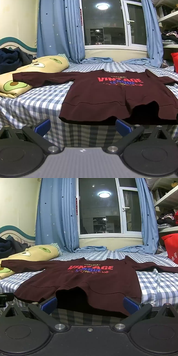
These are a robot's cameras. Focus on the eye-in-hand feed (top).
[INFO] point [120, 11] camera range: 145.6 cm
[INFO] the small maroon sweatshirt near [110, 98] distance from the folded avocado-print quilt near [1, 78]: 61.7 cm
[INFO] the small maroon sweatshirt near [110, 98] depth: 33.9 cm
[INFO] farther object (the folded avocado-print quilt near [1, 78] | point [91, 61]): point [91, 61]
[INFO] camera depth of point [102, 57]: 169.9 cm
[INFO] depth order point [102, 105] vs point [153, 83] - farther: point [153, 83]
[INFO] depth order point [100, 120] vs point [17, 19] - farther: point [17, 19]
